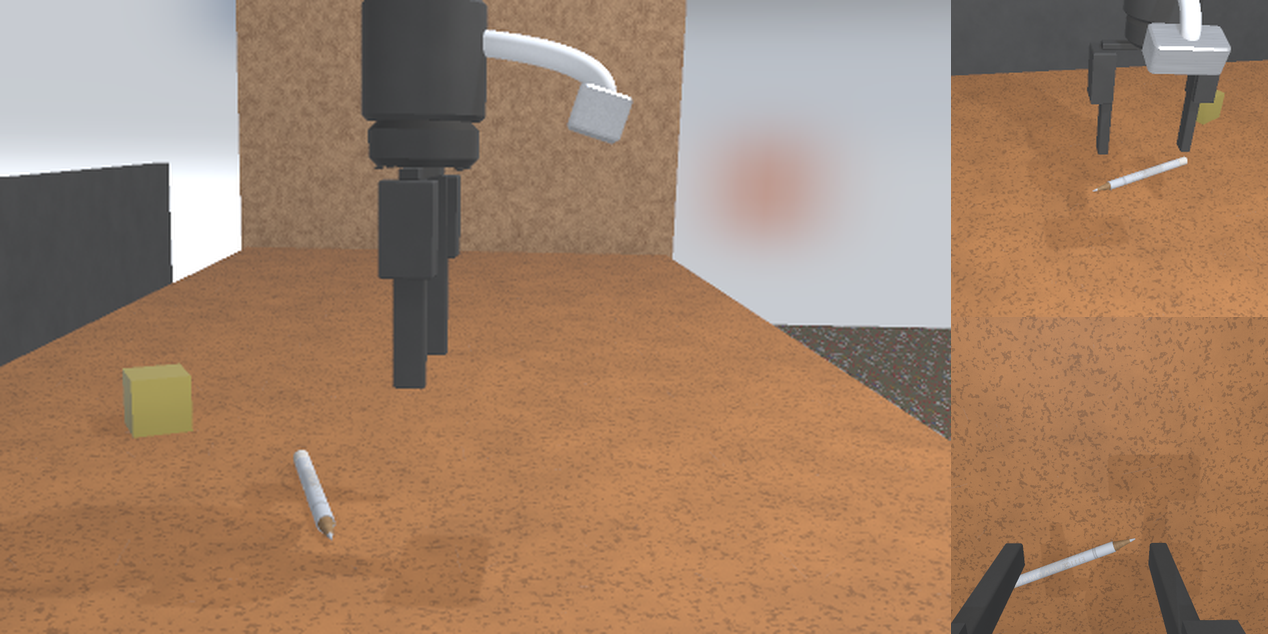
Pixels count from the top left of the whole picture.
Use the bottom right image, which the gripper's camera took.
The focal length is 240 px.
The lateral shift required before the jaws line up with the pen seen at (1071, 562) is 0.9 inches left.
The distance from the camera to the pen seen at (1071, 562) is 9.8 inches.
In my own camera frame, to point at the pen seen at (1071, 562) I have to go down.
